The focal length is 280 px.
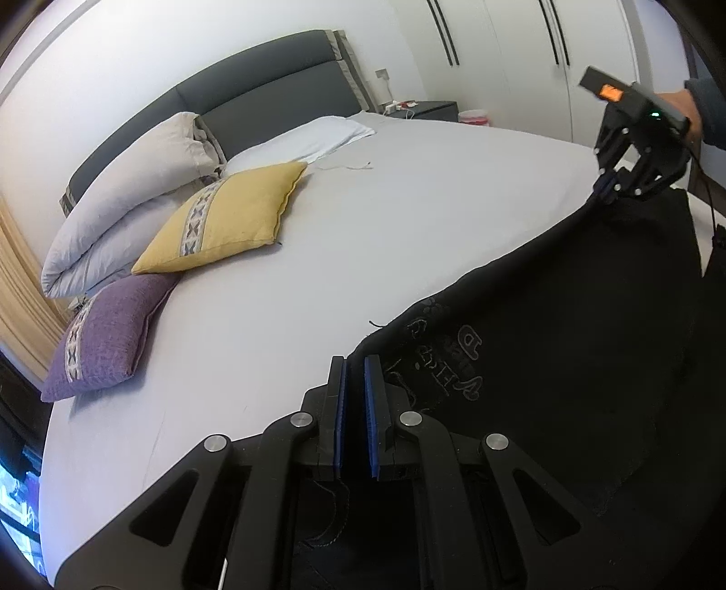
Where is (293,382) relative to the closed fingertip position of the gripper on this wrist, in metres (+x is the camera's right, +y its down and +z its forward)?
(-0.072, 0.061, 0.176)

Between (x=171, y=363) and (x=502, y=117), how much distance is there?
6.798ft

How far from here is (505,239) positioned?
14.41 inches

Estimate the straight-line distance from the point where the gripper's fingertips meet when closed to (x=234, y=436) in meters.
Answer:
0.232

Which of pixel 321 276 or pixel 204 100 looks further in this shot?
pixel 204 100

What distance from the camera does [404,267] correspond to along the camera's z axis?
1.278 feet

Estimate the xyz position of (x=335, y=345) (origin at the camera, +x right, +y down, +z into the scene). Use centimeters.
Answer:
(-2.4, 5.5, 32.8)

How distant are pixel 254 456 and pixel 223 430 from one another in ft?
0.895

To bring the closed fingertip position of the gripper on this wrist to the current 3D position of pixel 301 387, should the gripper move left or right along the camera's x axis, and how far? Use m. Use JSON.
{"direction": "left", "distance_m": 0.061}

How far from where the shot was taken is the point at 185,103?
0.985 meters

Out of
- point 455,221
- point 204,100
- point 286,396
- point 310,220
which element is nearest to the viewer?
point 286,396

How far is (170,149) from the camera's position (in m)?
0.765

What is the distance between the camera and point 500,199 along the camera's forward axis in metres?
0.445

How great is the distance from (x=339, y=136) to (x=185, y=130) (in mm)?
664

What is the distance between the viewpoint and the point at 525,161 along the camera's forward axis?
532 mm

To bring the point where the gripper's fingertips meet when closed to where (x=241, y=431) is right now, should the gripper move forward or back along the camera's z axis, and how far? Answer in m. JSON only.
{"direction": "forward", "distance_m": 0.145}

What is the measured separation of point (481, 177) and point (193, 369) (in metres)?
0.663

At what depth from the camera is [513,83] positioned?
114.2 cm

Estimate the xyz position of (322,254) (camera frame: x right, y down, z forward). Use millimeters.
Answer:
(-59, -75, 481)

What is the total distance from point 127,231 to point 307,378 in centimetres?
92.4

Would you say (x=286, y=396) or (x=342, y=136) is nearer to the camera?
(x=286, y=396)

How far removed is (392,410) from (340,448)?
2.2 cm

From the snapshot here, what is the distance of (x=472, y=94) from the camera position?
1439 mm

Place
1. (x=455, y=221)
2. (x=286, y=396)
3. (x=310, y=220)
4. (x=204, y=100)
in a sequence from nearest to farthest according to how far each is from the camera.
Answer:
(x=286, y=396) < (x=455, y=221) < (x=310, y=220) < (x=204, y=100)

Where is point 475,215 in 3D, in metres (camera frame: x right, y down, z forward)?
(0.201, -0.140, 0.432)

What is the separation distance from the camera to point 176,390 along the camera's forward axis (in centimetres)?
35.2
